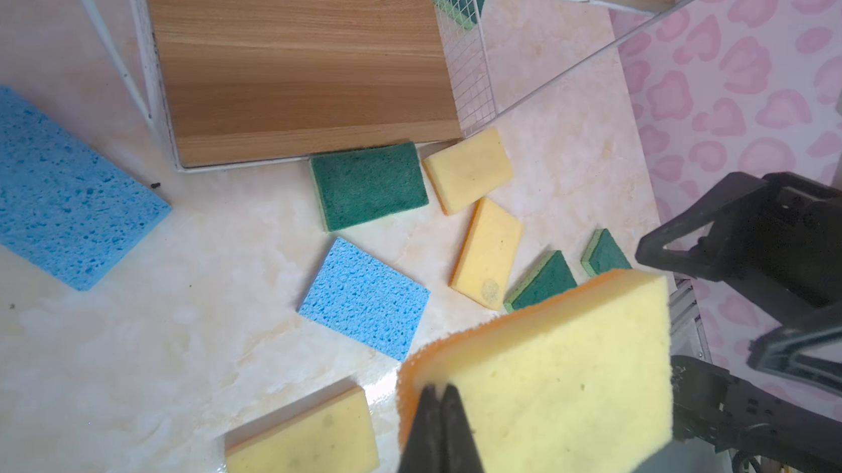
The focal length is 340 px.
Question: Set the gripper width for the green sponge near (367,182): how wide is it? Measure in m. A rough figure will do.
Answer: 0.07

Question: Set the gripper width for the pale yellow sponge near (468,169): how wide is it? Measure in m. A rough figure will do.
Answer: 0.07

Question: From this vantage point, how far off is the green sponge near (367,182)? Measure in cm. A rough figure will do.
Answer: 35

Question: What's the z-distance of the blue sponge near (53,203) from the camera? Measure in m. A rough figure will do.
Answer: 0.23

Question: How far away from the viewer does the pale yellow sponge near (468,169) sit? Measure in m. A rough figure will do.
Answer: 0.41

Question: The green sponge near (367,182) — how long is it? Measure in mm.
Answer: 111

